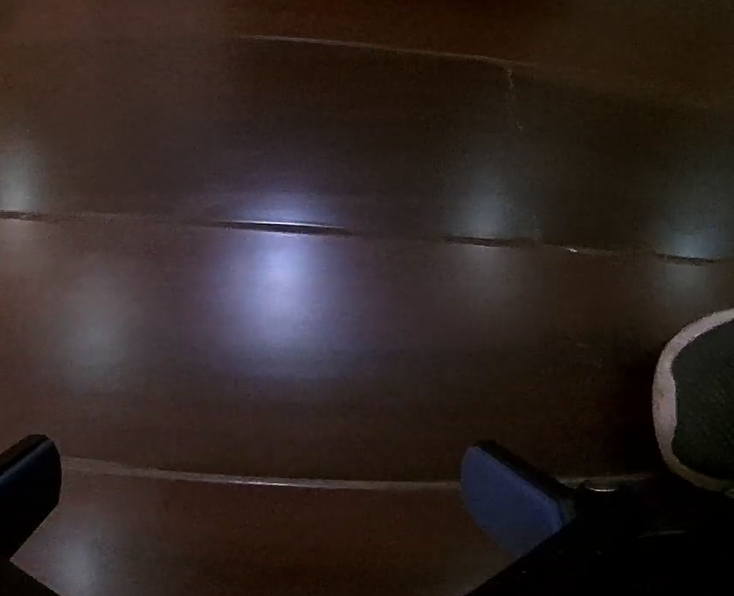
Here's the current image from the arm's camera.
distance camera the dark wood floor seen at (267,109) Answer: The camera is 0.300 m from the dark wood floor seen at (267,109).
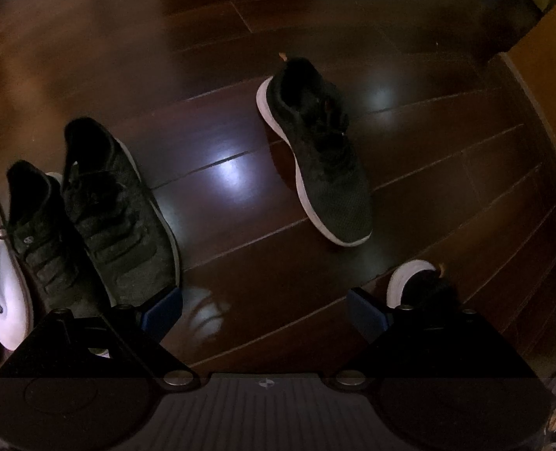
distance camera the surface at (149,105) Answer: The camera is 0.390 m from the surface at (149,105).
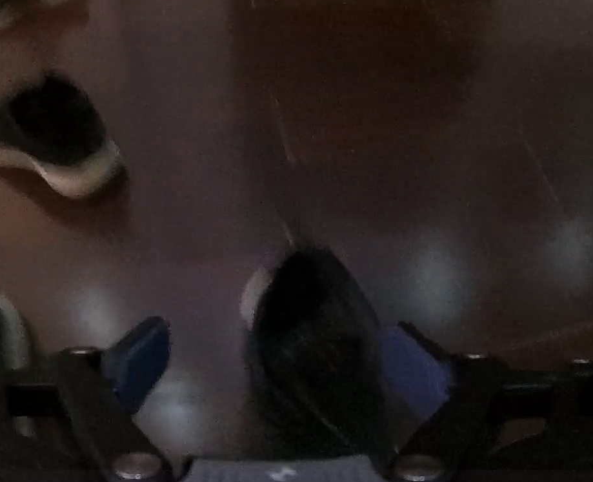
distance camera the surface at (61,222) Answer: The camera is 0.445 m from the surface at (61,222).
